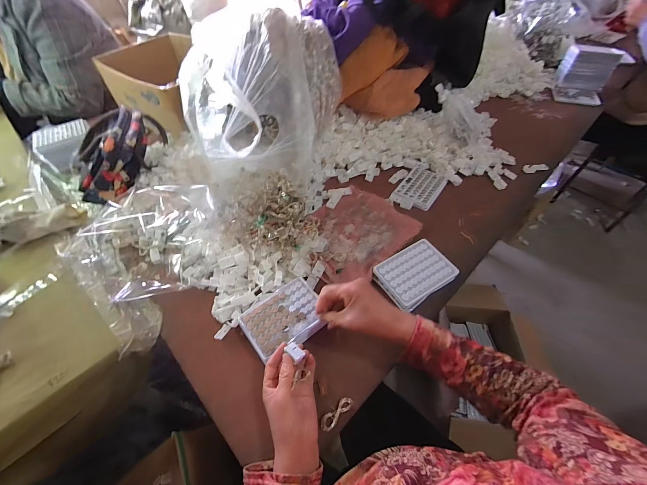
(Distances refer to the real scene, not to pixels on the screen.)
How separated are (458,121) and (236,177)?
544 mm

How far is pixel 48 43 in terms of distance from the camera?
870mm

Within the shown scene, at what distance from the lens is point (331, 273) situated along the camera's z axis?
21.08 inches

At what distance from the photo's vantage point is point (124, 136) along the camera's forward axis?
0.610 meters

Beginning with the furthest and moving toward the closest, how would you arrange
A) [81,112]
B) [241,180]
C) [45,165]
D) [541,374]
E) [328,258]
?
[81,112]
[45,165]
[241,180]
[328,258]
[541,374]

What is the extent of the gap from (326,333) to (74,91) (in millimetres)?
1133

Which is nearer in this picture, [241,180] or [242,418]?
[242,418]

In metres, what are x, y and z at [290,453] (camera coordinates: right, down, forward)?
(-0.040, 0.255, 0.346)

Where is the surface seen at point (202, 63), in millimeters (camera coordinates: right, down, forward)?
(-247, -367, 589)

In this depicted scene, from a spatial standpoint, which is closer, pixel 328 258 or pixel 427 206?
pixel 328 258

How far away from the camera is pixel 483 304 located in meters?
1.116

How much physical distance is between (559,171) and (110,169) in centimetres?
157.2

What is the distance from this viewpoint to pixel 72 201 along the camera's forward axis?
0.709m

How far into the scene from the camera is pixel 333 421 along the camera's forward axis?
406 mm

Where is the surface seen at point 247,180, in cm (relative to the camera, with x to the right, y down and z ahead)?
(-17.3, -14.1, 65.6)

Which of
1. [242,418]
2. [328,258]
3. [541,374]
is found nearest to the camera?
[541,374]

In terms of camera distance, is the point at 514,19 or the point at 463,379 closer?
the point at 463,379

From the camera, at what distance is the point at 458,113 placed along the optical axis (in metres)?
0.685

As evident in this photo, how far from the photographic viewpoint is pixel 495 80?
0.958 meters

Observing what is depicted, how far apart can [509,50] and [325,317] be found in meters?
1.119

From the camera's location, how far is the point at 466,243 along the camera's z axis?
0.606 metres

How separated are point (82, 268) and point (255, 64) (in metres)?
0.496

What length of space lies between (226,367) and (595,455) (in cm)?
43.8
